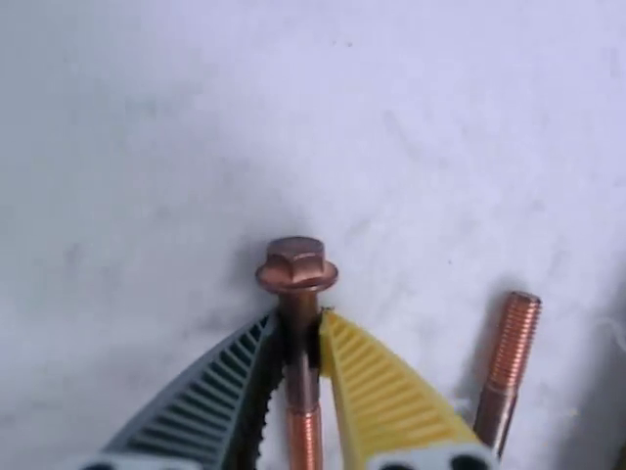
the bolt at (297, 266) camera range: 0.104 metres.
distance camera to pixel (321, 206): 0.115 metres.
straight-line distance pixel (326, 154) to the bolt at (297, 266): 0.030 metres.
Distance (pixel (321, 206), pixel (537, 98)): 0.064 metres.
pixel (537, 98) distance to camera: 0.117 metres.
